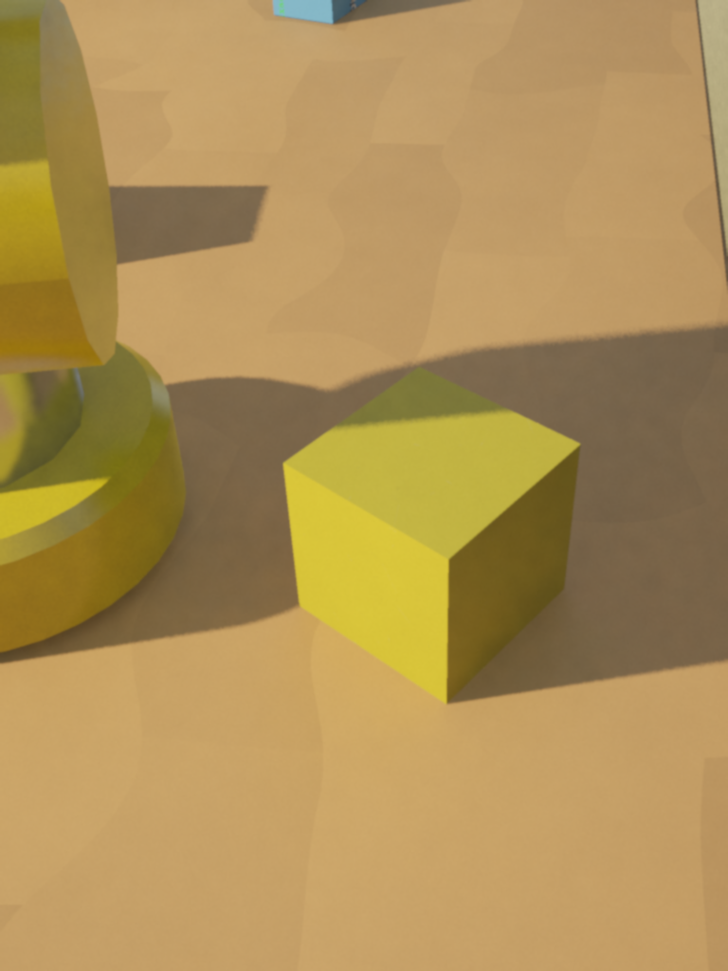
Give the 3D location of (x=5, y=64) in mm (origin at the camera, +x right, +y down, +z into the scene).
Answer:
(-67, -79, 212)

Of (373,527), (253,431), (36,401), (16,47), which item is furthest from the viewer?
(253,431)

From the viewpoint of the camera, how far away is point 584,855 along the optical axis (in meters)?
0.23

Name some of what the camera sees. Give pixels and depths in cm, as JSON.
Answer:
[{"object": "block", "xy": [431, 527], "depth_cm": 23.3}]

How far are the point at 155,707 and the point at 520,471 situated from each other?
9.9 cm

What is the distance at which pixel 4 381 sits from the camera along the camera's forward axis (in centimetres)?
25.2

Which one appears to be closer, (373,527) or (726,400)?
(373,527)

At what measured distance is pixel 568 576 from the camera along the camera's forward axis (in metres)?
0.28

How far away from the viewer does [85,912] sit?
0.22 metres

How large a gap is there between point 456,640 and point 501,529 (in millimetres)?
27

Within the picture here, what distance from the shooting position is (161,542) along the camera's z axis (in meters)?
0.29

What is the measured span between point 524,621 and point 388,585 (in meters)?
0.04

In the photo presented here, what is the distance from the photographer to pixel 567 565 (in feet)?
0.94

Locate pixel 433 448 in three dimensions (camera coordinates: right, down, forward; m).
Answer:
(0.016, -0.008, 0.252)

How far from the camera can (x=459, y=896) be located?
22.2cm

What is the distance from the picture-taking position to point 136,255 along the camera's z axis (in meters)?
0.41

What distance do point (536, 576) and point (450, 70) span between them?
345 mm

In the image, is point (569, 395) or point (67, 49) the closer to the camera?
point (67, 49)
